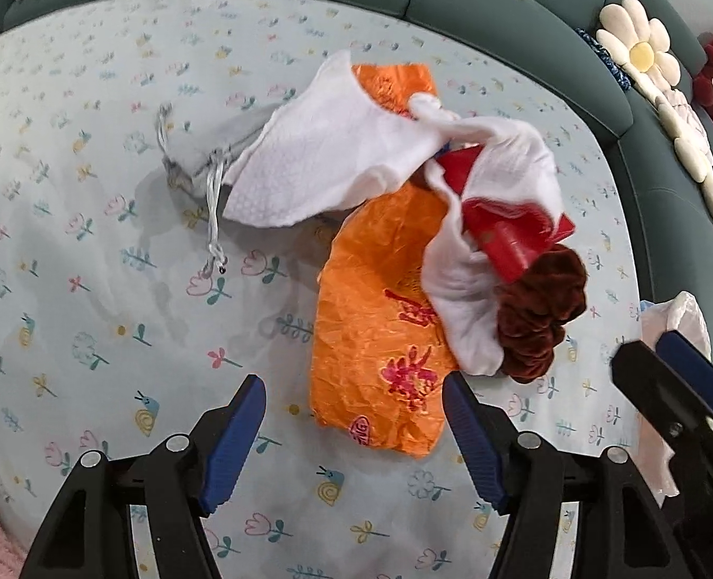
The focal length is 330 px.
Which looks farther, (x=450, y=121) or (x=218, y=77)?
(x=218, y=77)

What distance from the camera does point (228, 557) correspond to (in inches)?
4.48

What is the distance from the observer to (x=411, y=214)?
0.150 m

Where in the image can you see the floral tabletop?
[60,265]

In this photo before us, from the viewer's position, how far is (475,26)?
50.1 cm

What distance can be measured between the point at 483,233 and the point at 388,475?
132mm

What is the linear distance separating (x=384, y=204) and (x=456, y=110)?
165mm

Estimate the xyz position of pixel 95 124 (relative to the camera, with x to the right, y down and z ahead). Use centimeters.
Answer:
(-19.0, -12.1, 15.7)

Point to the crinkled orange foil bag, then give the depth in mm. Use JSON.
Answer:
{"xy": [378, 339], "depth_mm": 135}

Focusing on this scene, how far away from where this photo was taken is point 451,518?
0.480 feet

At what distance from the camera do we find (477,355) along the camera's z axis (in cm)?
15.3

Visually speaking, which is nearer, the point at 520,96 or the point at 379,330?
the point at 379,330

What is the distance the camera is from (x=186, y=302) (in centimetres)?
14.7

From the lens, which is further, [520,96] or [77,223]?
[520,96]

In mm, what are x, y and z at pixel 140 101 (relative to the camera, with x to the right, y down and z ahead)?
(-158, -139, 171)

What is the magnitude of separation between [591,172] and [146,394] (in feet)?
1.410

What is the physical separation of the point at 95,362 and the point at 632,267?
1.458 feet

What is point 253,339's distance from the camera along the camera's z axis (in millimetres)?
151

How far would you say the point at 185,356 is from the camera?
5.49 inches
